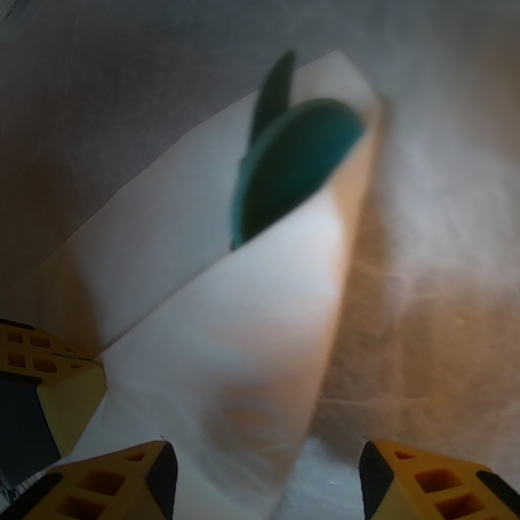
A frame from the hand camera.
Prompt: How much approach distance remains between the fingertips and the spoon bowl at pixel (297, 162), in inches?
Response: About 1.4in along the axis.

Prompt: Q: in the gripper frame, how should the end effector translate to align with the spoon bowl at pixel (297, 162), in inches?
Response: Shift it 0.3in right and 2.8in up.

